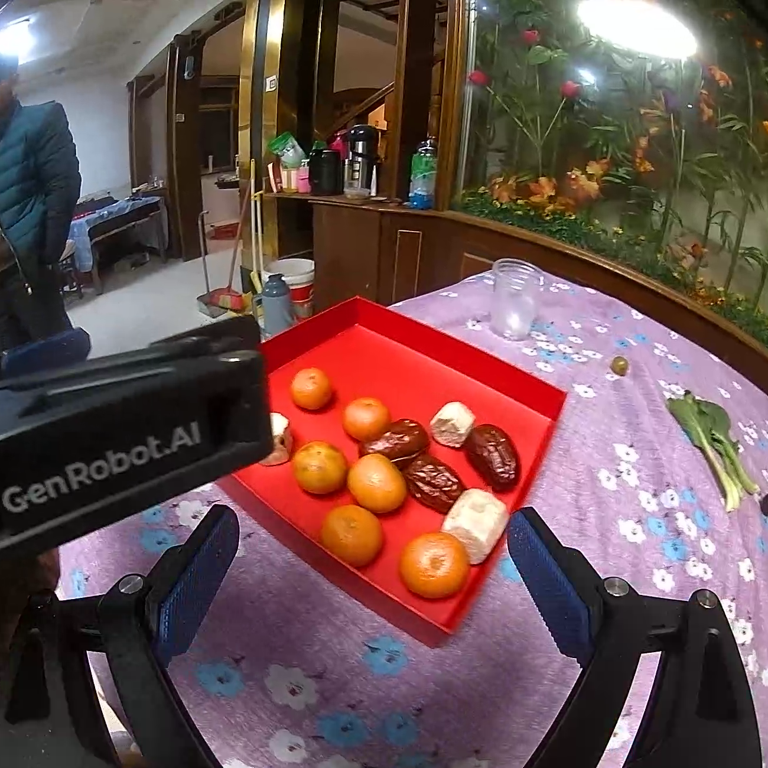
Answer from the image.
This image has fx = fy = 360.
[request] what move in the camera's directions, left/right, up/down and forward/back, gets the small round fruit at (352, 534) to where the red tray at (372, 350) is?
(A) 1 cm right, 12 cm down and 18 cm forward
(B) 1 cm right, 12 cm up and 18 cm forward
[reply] (B)
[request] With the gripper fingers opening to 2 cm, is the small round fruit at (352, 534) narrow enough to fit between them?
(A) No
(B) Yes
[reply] (A)
